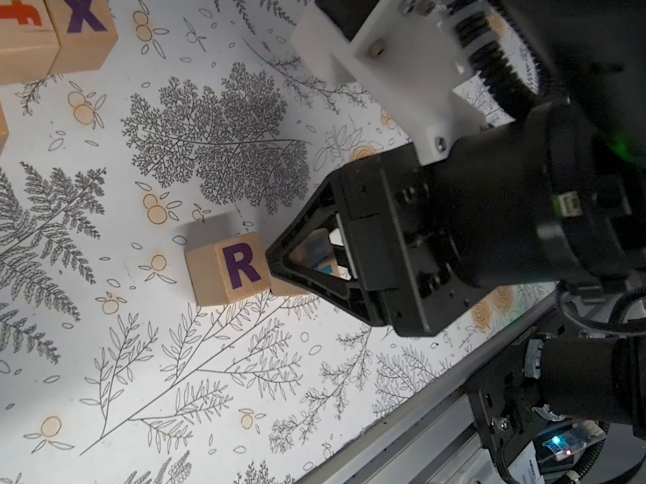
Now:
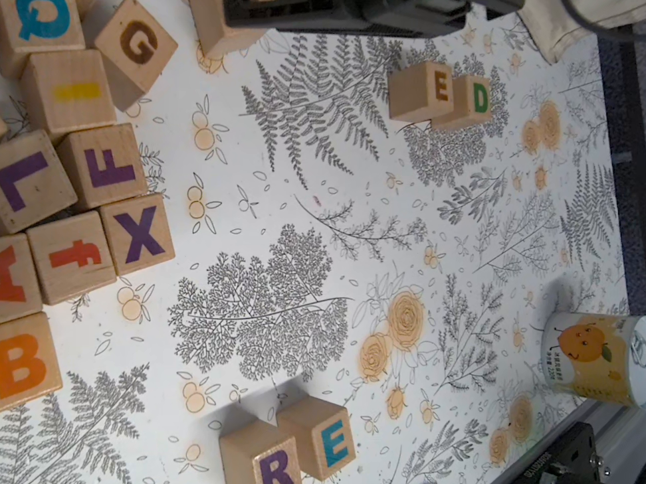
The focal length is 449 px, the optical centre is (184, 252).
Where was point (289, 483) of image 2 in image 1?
[256, 277]
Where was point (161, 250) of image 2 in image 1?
[103, 28]
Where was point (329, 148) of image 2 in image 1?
[274, 0]
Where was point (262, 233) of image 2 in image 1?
[213, 66]
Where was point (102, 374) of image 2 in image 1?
[57, 170]
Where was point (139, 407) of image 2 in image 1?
[99, 209]
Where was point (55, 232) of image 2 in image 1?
out of view
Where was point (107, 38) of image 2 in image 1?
out of view
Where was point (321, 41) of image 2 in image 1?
out of view
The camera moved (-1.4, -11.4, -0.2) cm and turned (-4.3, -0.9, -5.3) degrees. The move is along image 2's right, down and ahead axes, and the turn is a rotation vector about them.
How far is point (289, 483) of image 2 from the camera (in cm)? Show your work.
In image 1: (256, 277)
Lens distortion: small, but non-square pixels can throw off triangulation
Depth ≈ 23.3 cm
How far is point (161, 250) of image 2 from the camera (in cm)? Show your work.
In image 1: (103, 28)
Lens distortion: small, but non-square pixels can throw off triangulation
Depth ≈ 20.1 cm
